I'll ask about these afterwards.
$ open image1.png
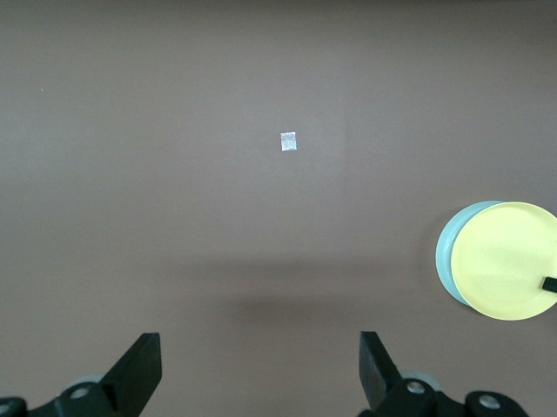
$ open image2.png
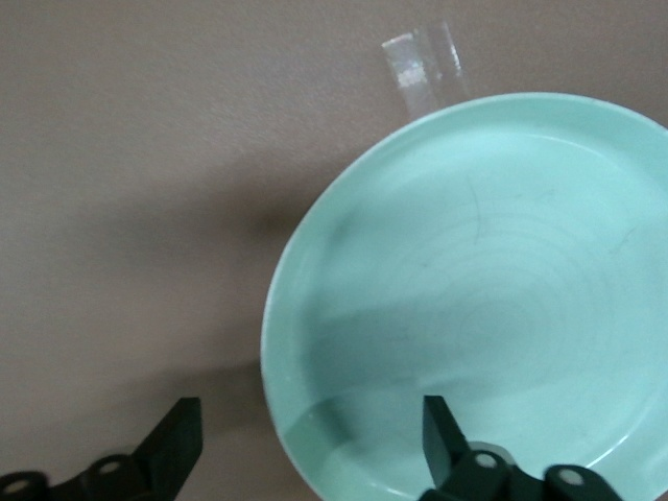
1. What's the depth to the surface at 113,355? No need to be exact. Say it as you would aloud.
Six inches.
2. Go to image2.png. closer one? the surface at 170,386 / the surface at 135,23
The surface at 135,23.
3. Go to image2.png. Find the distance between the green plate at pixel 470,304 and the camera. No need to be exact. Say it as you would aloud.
Six inches.
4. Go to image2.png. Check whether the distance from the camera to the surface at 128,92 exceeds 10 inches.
Nope.
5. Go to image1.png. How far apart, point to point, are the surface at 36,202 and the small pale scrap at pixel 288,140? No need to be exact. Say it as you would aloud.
Seventeen inches.
